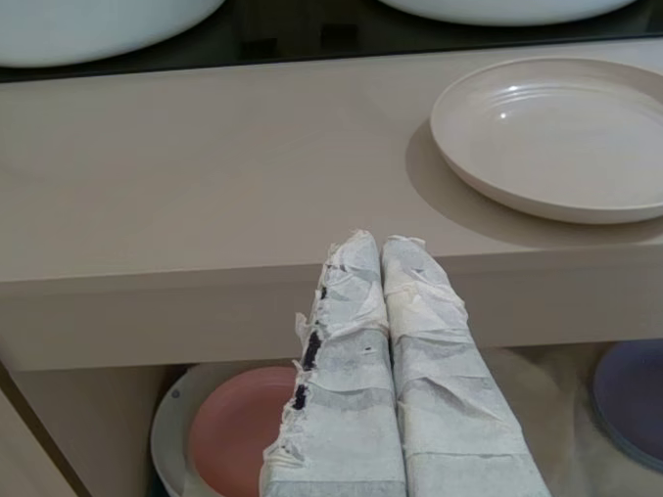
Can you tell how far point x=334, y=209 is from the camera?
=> 42.7cm.
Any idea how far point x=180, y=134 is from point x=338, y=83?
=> 14.4cm.
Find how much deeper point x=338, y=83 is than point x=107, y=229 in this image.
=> 13.3cm.
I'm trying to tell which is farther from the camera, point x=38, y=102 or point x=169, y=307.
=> Point x=38, y=102.
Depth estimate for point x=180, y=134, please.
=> 51.6cm.
